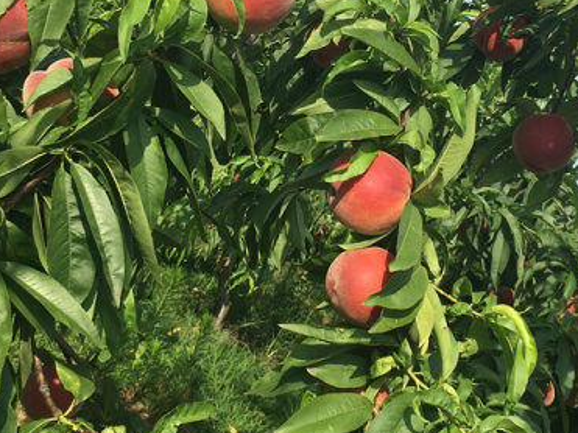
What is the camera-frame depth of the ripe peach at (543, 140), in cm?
169.0
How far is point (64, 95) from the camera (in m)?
1.00
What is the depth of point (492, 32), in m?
1.71
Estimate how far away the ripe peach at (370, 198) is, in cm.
118.8
